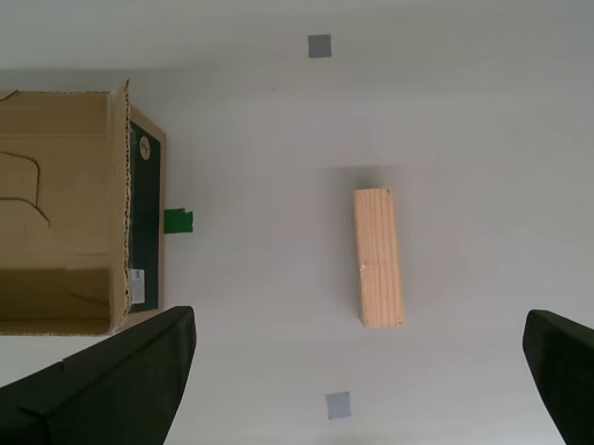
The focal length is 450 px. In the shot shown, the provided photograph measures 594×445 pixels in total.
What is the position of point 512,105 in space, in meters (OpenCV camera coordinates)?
(0.221, -0.120, 0.450)

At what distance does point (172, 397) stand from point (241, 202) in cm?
37.7

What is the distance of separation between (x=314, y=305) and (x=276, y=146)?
0.547ft

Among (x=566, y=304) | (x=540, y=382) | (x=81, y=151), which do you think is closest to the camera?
(x=540, y=382)

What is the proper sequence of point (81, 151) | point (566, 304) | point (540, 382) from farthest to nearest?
point (81, 151)
point (566, 304)
point (540, 382)

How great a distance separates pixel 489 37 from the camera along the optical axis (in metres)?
0.460

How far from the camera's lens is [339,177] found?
0.458 meters

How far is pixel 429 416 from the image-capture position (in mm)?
424

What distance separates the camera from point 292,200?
0.460 meters

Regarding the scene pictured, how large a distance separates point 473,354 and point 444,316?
0.153 ft

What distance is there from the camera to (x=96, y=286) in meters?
0.466

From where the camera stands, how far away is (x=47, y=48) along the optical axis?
1.652ft

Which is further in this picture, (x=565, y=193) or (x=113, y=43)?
(x=113, y=43)

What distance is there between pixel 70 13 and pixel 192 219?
26.4 cm

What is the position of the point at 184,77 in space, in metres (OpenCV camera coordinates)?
(-0.117, -0.152, 0.486)

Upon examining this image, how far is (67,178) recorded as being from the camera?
1.581 ft

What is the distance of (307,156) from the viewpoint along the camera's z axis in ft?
1.521

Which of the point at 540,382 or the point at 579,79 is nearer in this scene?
the point at 540,382

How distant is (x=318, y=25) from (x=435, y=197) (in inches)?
8.56

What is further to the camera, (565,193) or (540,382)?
(565,193)

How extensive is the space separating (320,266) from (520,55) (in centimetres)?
29.9

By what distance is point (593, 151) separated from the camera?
438 millimetres

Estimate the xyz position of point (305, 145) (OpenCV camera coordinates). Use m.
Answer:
(0.010, -0.079, 0.465)
